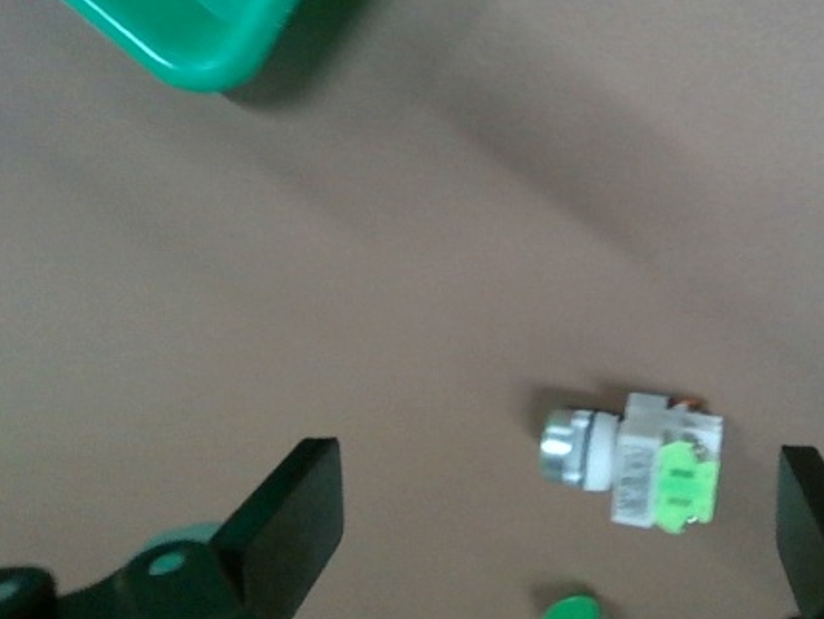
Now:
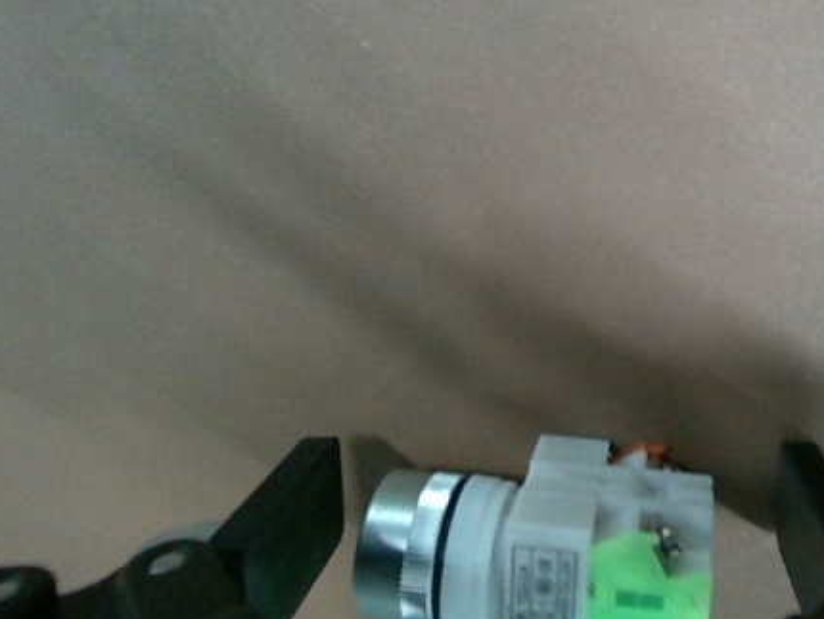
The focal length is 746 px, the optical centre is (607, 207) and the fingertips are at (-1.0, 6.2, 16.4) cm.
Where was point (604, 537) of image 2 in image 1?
[666, 443]
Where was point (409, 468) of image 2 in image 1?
[564, 407]
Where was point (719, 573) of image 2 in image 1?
[723, 466]
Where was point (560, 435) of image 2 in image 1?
[642, 393]
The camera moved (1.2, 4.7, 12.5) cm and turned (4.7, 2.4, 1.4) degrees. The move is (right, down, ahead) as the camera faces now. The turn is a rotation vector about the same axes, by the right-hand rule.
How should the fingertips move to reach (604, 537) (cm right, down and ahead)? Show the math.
Match in image 1: (666, 443)
Lens distortion: small
Without the rotation = (666, 443) rotated by (-4.7, -2.4, -1.4) degrees = (643, 510)
Disparity in x = 643 - 604 = 39 px
Pixels from centre = 643 - 607 = 36 px
Depth = (focal length * move right - pixels from centre * move ahead) / disparity = (746 * 1.2 - 36 * 12.5) / 39 = (895.2 - 450) / 39 = 445.2 / 39 = 11.4 cm
Right of the camera = (x - centre x) * depth / focal length = (604 - 607) * 11.4 / 746 = 0.0 cm
Down from the camera = (y - centre y) * depth / focal length = (537 - 207) * 11.4 / 746 = 5.0 cm
Offset = (right, down, depth) - fingertips = (0.0, 5.0, 11.4) - (-1.0, 6.2, 16.4) = (1.0, -1.2, -5.0) cm
Between the fingers? maybe
